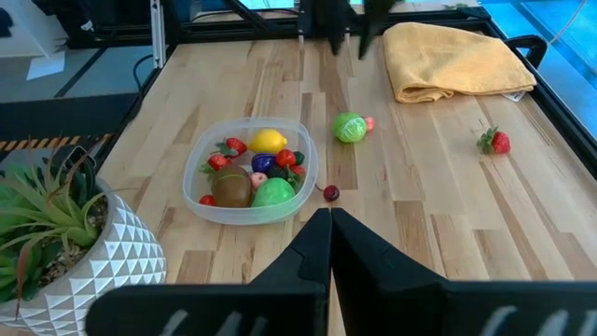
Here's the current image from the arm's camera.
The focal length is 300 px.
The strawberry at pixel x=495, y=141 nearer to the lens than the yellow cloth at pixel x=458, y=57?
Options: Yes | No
Yes
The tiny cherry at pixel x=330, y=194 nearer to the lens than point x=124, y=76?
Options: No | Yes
Yes
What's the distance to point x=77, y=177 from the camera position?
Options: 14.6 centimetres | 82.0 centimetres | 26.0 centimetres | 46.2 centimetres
26.0 centimetres
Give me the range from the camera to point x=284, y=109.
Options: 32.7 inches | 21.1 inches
21.1 inches
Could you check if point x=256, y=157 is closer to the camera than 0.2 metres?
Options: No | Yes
No
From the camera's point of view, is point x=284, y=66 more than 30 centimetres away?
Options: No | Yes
Yes
